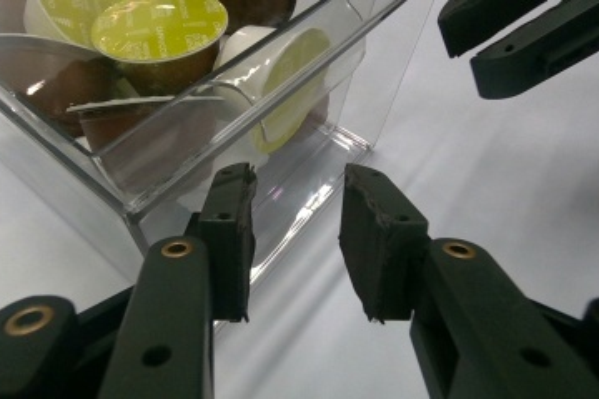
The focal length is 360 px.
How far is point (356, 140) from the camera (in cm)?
23.0
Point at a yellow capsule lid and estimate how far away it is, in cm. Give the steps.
Position in the image: (148, 30)
Edge pixels: (92, 31), (223, 31)
Apparent size = 223 − 92 = 131 px
True size ≈ 5.2 cm
Depth = focal length × true size ÷ apparent size = 360 × 5.2 ÷ 131 = 14.3 cm
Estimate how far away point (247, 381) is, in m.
0.15
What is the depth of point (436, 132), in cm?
24.1
